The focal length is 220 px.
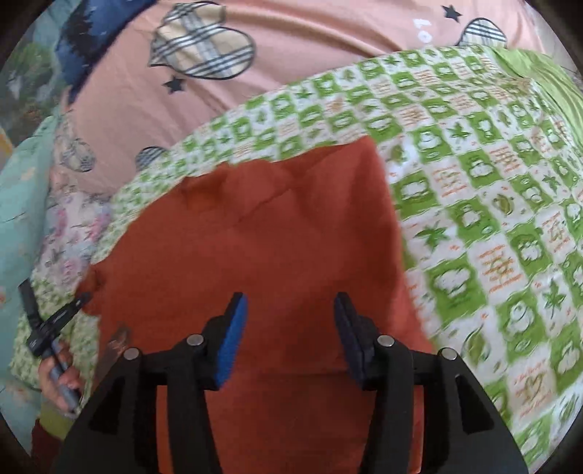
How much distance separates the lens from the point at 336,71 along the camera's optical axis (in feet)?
0.925

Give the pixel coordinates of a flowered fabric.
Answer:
(69,233)

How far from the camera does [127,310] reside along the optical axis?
281 mm

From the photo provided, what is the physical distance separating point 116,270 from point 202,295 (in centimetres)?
28.5

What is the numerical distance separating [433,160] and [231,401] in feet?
0.962

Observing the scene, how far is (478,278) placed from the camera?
0.115m

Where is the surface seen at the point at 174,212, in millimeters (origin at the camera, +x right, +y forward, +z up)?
(-190, 337, 49)

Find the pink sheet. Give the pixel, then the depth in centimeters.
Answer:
(292, 47), 27.3 centimeters

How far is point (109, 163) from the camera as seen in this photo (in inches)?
17.51

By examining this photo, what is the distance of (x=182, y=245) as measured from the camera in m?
0.297

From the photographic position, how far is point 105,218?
0.542 metres

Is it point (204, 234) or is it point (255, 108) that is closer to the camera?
point (204, 234)

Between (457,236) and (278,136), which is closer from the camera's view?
(457,236)

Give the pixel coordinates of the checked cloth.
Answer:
[492, 219]

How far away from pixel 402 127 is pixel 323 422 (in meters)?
0.283

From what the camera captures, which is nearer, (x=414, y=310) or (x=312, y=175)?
(x=414, y=310)

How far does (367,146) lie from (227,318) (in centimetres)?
19.8

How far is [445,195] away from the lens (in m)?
0.161

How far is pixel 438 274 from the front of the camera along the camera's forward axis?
0.443 feet

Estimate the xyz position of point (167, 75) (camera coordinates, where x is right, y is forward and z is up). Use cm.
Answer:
(-23.0, 29.0, 31.3)

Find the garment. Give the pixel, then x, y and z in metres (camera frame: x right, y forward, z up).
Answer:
(277, 226), at (-0.012, 0.233, 0.015)
